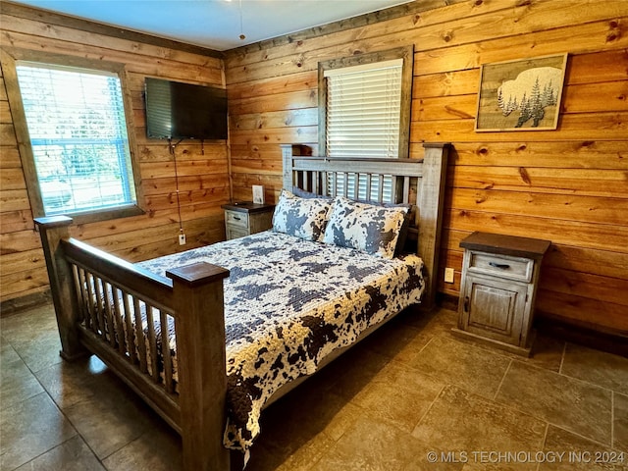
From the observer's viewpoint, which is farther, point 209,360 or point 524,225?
point 524,225

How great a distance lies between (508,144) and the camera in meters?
2.48

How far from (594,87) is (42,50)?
3991mm

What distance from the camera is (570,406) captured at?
186cm

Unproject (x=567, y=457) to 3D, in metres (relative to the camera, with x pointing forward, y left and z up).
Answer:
(1.56, -1.12, -0.98)

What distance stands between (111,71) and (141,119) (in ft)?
1.54

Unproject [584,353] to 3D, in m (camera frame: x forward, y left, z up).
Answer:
(2.33, -1.78, -0.78)

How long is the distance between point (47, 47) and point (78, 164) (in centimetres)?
94

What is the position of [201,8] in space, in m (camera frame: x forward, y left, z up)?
(2.81, 0.89, 1.80)

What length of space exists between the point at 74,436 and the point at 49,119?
257 cm

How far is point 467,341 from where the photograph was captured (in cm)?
249

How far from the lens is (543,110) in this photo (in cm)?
231

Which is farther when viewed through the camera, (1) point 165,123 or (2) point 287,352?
(1) point 165,123

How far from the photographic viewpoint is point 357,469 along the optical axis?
4.92ft

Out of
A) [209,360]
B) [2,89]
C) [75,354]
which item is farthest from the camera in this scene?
[2,89]

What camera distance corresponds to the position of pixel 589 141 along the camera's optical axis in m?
2.21

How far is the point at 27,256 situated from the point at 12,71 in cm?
146

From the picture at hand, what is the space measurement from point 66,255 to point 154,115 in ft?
6.26

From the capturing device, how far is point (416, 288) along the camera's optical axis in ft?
8.80

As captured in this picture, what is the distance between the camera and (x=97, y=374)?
83.2 inches

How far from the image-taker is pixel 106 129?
332 cm

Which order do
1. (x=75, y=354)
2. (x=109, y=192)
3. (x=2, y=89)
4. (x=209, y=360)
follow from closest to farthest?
(x=209, y=360)
(x=75, y=354)
(x=2, y=89)
(x=109, y=192)

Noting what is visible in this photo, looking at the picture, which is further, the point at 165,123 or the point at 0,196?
the point at 165,123
